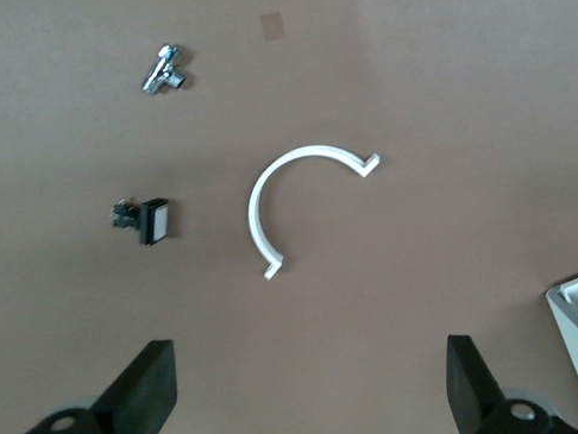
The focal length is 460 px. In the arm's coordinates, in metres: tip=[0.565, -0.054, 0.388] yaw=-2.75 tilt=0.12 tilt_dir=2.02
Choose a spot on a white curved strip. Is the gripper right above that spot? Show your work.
White curved strip: pixel (347, 158)
Going straight down, the gripper lands at: (331, 157)
Error right in the picture: about 0.019 m
Error up in the picture: about -0.001 m
Picture right, in the arm's axes = (cos(yaw), sin(yaw)) = (cos(-2.75), sin(-2.75)) = (-0.924, -0.382)
Picture up, in the arm's axes = (-sin(yaw), cos(yaw)) = (0.382, -0.924)
Move = error right * picture right + error up * picture up = 0.019 * (-0.924, -0.382) + (-0.001) * (0.382, -0.924) = (-0.018, -0.006) m
New position = tip + move = (0.565, -0.054) + (-0.018, -0.006) = (0.547, -0.060) m
Length of the move = sqrt((-0.018)^2 + (-0.006)^2) = 0.019 m
Lined up (within 0.02 m)? 0.019 < 0.02, so yes
